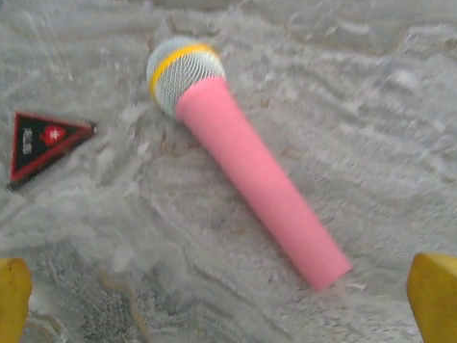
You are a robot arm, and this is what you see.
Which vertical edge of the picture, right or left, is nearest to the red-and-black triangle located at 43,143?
Left.
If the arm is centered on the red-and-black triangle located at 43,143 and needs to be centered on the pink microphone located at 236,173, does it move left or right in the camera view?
Right.
